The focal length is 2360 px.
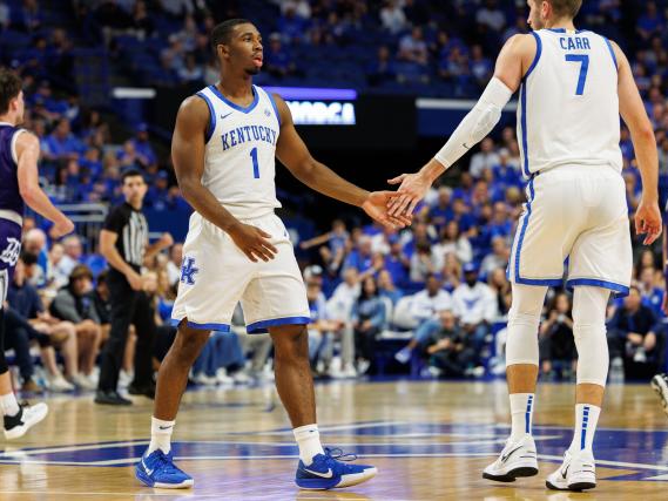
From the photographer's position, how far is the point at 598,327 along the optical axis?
11140 mm

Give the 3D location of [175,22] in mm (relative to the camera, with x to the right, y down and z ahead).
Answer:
(-3316, -4765, 49372)

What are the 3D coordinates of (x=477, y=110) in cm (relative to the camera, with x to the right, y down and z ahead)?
(68, -67, 1126)

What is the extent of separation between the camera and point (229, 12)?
1974 inches

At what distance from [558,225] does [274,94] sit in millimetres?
1841

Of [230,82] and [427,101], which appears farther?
[427,101]

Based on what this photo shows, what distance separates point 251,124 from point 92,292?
16.6 m

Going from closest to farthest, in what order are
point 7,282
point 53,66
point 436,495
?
point 436,495
point 7,282
point 53,66

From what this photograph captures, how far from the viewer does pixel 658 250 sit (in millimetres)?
36800

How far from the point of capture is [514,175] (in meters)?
42.2

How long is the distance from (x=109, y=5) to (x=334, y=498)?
38.3 meters

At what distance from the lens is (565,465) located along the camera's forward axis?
420 inches

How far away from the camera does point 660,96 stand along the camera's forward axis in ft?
147

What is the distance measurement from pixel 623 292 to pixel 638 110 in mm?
989

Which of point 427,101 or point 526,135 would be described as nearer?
point 526,135

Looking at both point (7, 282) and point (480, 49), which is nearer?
point (7, 282)

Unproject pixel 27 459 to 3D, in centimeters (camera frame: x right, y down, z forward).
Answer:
(-174, 118, 1337)

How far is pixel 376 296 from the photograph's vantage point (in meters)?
35.3

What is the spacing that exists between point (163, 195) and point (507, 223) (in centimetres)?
616

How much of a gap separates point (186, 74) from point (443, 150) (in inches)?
1391

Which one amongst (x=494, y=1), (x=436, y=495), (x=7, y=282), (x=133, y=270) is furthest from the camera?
(x=494, y=1)

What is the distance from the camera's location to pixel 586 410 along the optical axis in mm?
10889

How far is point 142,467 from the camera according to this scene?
37.2 ft
